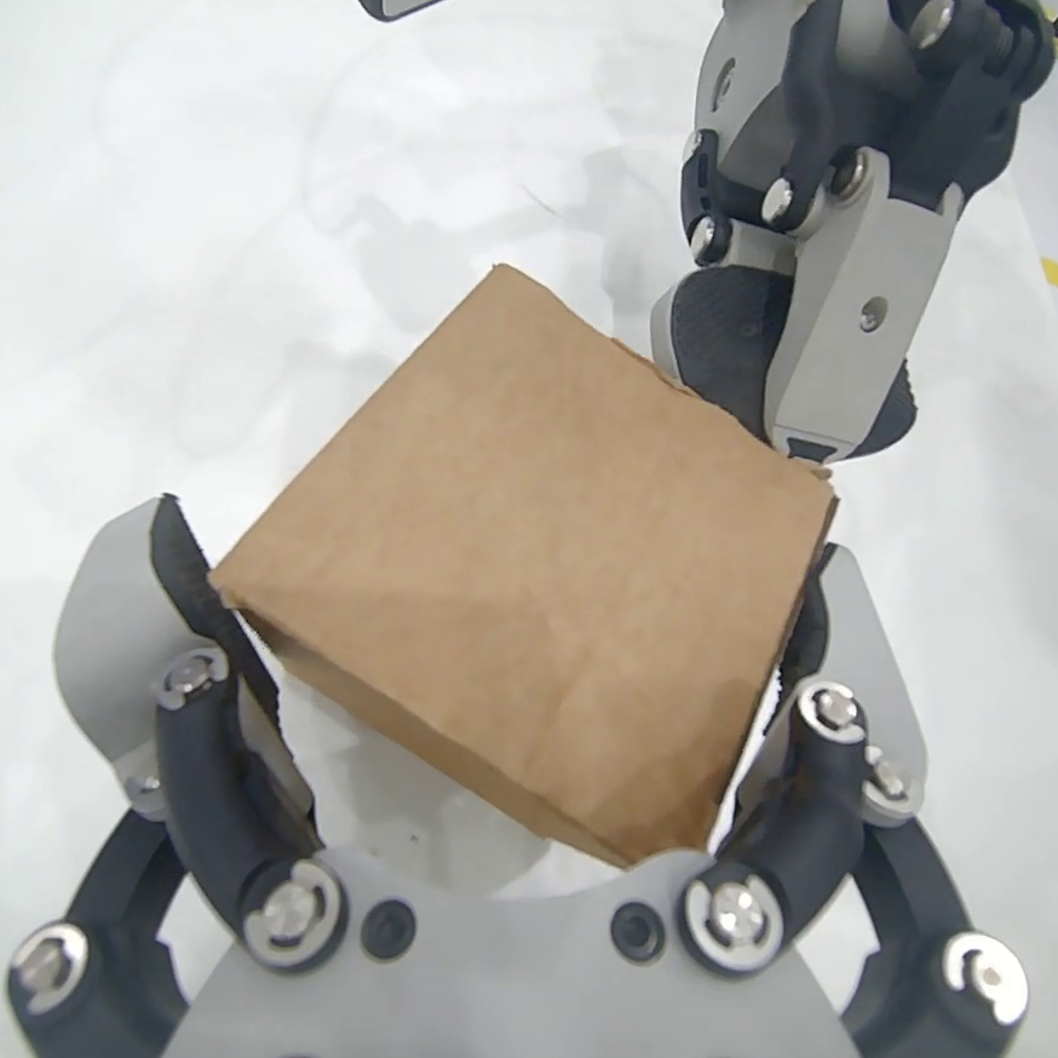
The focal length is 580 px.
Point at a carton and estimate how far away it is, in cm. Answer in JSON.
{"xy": [532, 585], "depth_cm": 9.1}
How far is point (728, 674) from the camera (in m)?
0.09
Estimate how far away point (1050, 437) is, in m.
0.27
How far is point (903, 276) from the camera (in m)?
0.10
